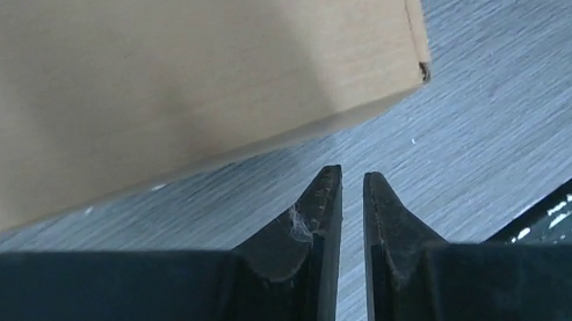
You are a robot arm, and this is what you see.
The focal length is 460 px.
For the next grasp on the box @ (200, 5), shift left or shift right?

Left

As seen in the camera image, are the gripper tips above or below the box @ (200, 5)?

Below

